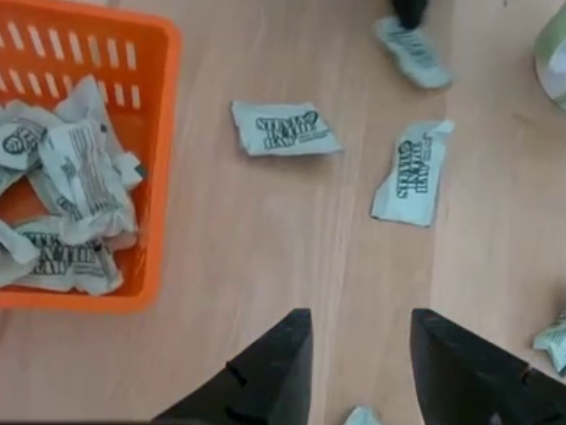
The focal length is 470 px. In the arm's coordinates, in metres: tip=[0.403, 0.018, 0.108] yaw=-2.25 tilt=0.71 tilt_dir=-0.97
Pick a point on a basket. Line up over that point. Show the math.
Basket: pixel (31, 42)
Spot straight below the gripper: (277, 363)
Offset right in the picture ≈ -0.110 m
Offset up in the picture ≈ 0.117 m
Picture right, in the arm's axes = (cos(yaw), sin(yaw)) = (cos(-2.25), sin(-2.25)) = (-0.628, -0.778)
Picture up, in the arm's axes = (-sin(yaw), cos(yaw)) = (0.778, -0.628)
Move = offset right · picture right + offset up · picture up = -0.110 · (-0.628, -0.778) + 0.117 · (0.778, -0.628) = (0.160, 0.012) m
Target = tip + move = (0.403, 0.018) + (0.160, 0.012) = (0.563, 0.030) m
Length of the move = √(0.160² + 0.012²) = 0.160 m
Lined up to begin with (within 0.02 m)? 0.160 ≥ 0.02, so no
